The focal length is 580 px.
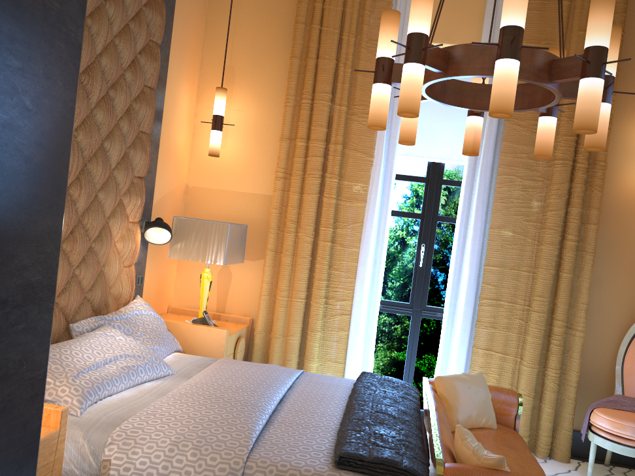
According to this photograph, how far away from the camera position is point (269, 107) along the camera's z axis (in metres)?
4.70

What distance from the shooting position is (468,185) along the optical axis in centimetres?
437

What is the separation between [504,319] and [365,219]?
4.18ft

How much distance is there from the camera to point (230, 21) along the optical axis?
187 inches

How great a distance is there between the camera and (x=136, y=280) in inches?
156

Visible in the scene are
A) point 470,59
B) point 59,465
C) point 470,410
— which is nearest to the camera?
point 59,465

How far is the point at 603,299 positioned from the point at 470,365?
43.9 inches

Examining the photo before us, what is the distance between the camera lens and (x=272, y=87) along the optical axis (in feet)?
15.4

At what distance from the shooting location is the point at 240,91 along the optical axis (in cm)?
473

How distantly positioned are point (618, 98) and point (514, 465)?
289cm

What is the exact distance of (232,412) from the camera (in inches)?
102

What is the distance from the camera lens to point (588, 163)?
420 centimetres

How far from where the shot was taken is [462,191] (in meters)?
4.40

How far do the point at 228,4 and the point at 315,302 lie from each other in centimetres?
252

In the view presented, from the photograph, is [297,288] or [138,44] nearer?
[138,44]

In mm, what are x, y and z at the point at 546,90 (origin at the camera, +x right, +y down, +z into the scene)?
(1049, -676, 2668)

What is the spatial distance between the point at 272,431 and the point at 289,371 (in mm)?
986

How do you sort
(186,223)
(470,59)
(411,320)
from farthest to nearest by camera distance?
(411,320)
(186,223)
(470,59)

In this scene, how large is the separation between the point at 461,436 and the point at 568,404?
214cm

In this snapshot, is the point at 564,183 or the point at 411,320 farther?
the point at 411,320

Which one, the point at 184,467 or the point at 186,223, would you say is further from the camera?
the point at 186,223

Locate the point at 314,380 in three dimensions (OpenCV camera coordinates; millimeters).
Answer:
(-18, 863, 3472)

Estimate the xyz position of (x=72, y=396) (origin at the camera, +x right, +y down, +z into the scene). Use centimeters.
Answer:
(-106, 69, 249)
